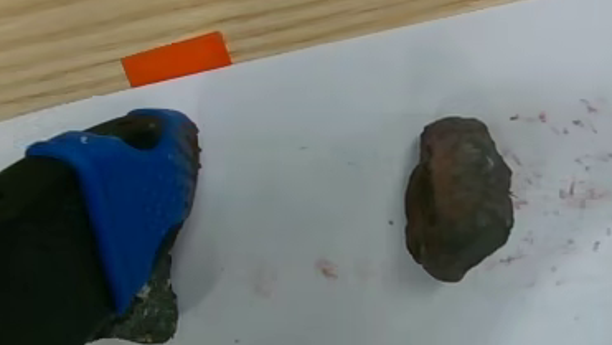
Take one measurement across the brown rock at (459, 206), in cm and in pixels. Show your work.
Physical size ≈ 3.0 cm
Edge pixels: (459, 118), (459, 279)
Apparent size = 279 - 118 = 161 px
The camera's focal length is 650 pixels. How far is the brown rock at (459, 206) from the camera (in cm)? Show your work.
Distance from the camera = focal length × physical size / apparent size = 650 × 3.0 / 161 = 12.1 cm
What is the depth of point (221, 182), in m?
0.129
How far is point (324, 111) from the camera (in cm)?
12.8
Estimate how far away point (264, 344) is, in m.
0.136
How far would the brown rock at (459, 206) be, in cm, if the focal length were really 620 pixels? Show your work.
Distance from the camera = focal length × physical size / apparent size = 620 × 3.0 / 161 = 11.6 cm
